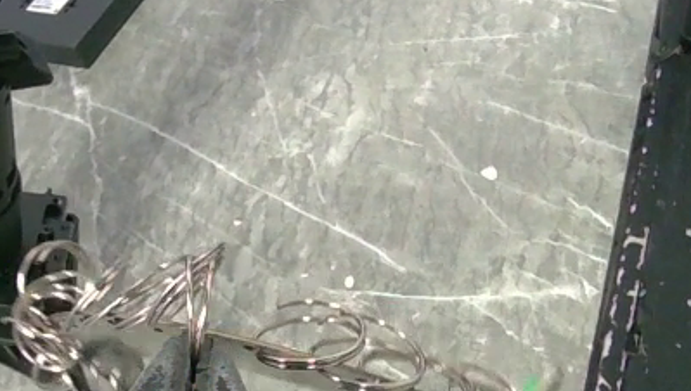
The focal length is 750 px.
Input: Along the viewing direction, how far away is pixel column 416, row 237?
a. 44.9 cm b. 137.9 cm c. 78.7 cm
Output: a
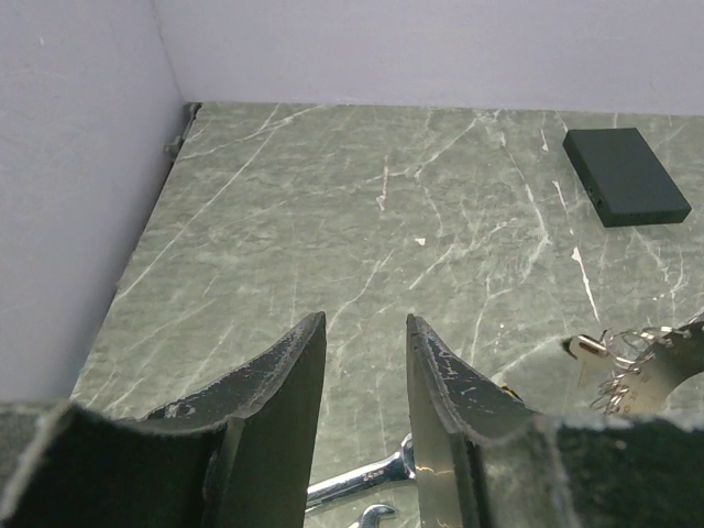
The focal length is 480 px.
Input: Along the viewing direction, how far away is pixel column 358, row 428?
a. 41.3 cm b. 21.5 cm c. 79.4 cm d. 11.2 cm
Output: a
